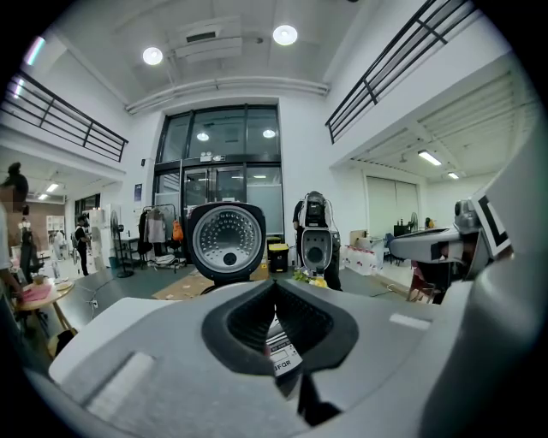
Give me the range from the camera to the point at (219, 189). Tell me briefly.
Close to 2.96 meters.
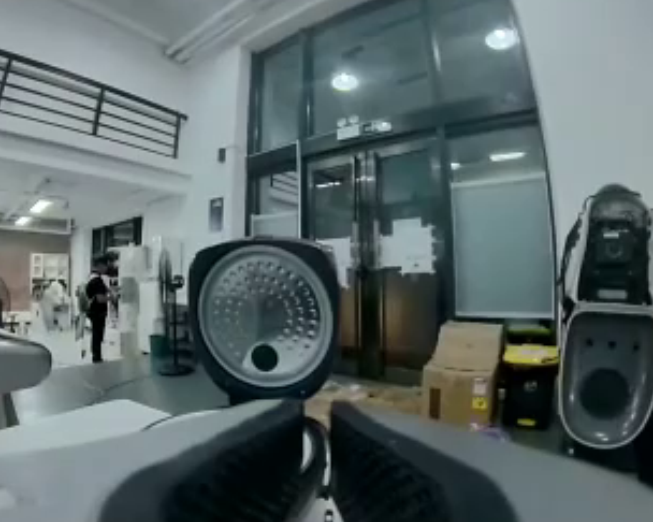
Give me the range from the camera to the point at (147, 155). Tell me briefly.
Close to 3.83 meters.
